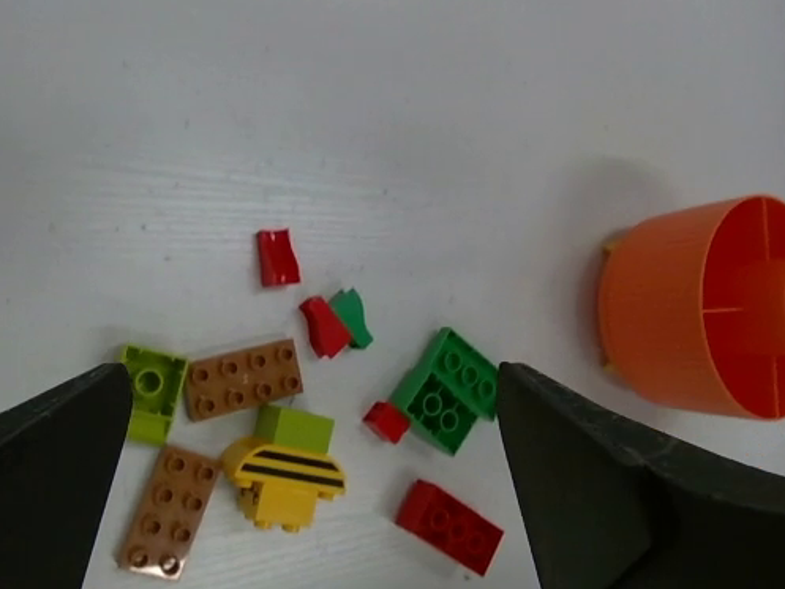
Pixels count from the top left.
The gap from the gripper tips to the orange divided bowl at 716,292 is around 39.7 centimeters.
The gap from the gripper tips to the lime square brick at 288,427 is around 17.6 centimeters.
